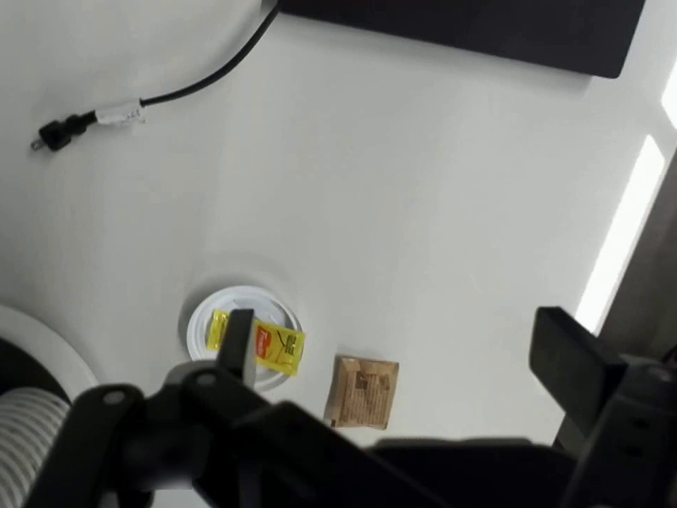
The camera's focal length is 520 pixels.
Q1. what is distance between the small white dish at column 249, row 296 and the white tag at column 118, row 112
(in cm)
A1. 16.6 cm

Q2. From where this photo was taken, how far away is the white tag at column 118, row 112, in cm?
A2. 37.6 cm

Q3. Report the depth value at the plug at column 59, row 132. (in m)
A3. 0.378 m

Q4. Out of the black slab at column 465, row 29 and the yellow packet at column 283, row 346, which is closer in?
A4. the black slab

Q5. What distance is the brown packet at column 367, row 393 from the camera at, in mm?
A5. 414 mm

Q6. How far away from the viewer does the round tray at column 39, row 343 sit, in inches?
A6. 16.5 in

